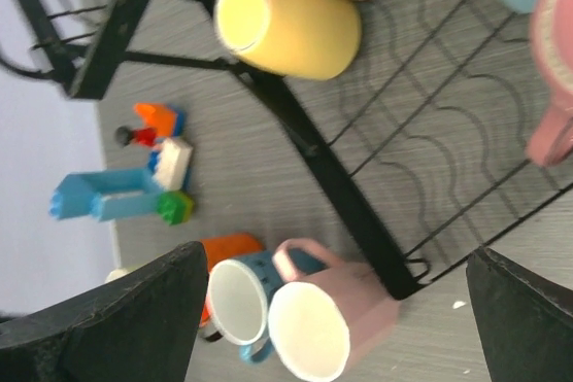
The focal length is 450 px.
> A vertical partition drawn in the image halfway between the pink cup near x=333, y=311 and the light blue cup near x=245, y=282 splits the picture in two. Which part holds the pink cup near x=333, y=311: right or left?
right
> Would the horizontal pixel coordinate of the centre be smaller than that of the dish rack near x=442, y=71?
yes
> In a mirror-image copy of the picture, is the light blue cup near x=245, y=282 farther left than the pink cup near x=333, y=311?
no
